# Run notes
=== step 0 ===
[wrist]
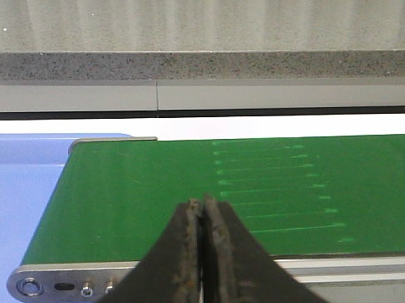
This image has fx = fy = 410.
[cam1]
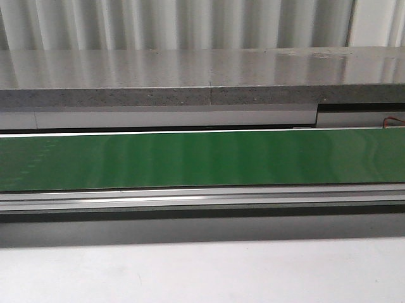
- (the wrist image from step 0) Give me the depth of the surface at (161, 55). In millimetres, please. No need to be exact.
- I'd estimate 519 millimeters.
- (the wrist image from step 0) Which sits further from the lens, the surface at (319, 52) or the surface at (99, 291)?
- I'd go with the surface at (319, 52).
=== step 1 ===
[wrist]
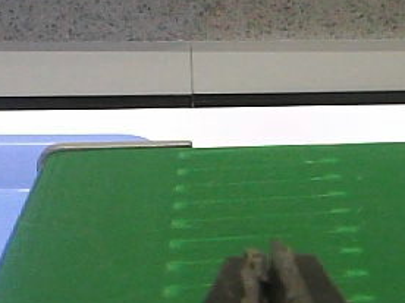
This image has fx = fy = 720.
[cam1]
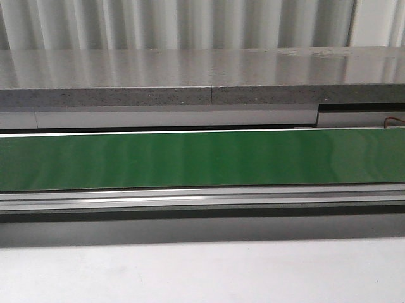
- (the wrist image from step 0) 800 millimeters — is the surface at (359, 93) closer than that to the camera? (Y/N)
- Y
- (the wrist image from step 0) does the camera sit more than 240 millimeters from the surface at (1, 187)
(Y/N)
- Y
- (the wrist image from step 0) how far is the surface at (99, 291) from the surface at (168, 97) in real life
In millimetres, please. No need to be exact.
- I get 349 millimeters.
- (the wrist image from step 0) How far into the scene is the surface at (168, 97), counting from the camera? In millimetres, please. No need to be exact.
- 556 millimeters.
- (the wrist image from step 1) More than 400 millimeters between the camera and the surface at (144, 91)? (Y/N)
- Y
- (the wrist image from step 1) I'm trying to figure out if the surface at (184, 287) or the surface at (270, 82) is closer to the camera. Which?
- The surface at (184, 287) sits closer.
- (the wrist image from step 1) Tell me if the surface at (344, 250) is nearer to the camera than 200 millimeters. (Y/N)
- N
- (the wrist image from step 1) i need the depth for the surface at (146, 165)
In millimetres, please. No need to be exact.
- The camera is 363 millimeters from the surface at (146, 165).
